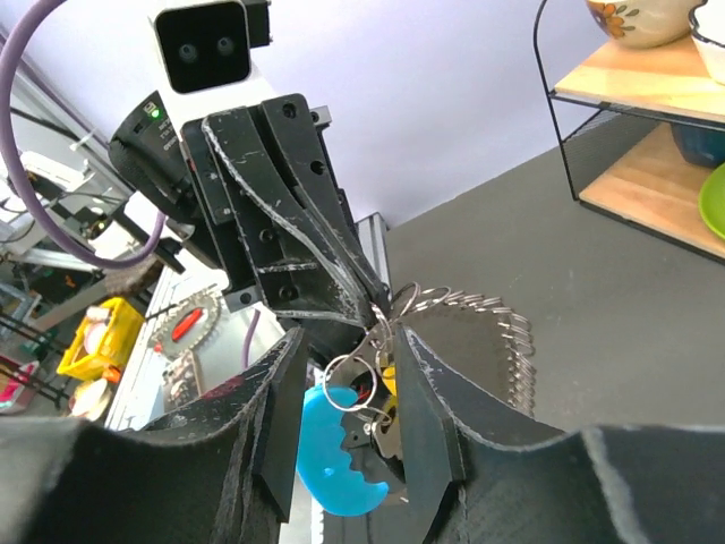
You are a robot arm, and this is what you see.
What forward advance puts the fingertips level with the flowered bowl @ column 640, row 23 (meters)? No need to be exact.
0.33 m.
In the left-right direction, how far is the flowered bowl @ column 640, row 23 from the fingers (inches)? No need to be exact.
10 in to the right.
